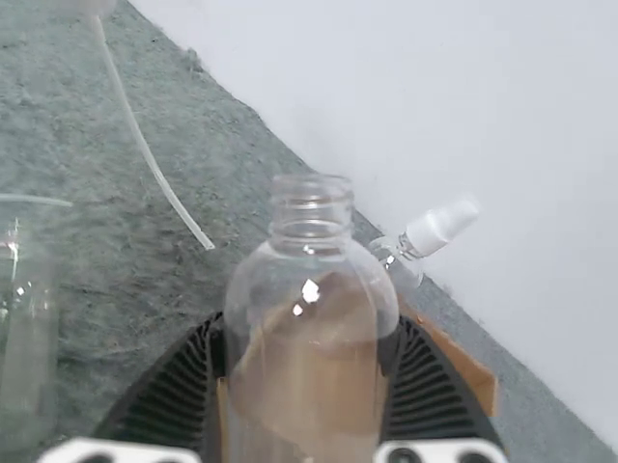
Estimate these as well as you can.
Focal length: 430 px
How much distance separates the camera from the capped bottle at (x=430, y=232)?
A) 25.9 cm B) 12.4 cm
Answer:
A) 25.9 cm
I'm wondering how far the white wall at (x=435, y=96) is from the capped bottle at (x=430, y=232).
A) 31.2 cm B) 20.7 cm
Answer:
B) 20.7 cm
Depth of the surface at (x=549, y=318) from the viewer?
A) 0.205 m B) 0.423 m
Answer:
B) 0.423 m
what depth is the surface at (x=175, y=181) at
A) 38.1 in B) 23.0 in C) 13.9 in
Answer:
C) 13.9 in
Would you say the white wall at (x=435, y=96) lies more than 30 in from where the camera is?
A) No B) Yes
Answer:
A) No
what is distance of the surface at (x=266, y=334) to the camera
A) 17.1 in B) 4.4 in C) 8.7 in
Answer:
B) 4.4 in
